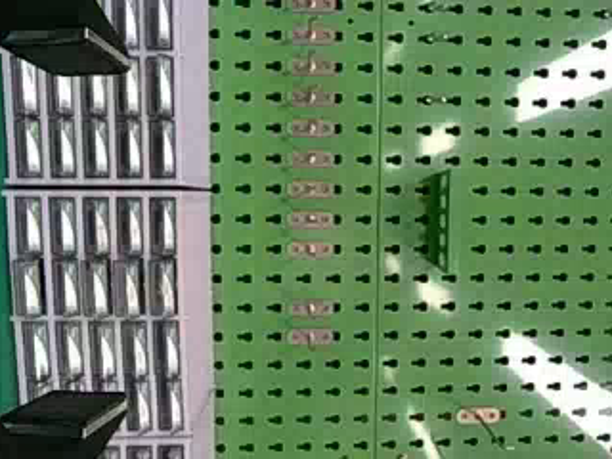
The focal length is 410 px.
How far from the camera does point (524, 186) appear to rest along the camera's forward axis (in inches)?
26.74

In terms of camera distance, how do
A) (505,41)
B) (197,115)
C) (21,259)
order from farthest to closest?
(505,41)
(197,115)
(21,259)

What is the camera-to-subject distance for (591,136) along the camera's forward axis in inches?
26.44

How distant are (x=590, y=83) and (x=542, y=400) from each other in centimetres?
55.9

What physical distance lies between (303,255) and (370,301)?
138mm

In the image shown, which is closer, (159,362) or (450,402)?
(159,362)

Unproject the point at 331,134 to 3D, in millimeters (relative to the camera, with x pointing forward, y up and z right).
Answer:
(680, 155, 43)

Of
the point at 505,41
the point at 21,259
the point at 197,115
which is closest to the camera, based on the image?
the point at 21,259

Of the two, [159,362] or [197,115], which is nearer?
[159,362]

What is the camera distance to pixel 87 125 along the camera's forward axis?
1.770ft

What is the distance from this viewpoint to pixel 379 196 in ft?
2.248

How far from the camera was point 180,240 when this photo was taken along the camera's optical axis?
54.2 centimetres

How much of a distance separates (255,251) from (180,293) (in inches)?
6.97

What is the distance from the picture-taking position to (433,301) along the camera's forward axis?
695 millimetres

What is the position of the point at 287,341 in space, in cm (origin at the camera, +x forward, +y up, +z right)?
(70.3, -19.0, -3.0)

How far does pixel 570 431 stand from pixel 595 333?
18.4 cm

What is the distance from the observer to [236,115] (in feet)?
2.238

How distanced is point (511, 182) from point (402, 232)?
204 mm

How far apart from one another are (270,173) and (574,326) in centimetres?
59.3

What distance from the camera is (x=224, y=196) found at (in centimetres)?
69.1

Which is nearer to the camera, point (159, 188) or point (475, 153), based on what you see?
point (159, 188)

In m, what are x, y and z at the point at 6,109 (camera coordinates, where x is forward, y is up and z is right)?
(0.539, 0.150, -0.374)

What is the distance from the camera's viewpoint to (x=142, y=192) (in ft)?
1.765
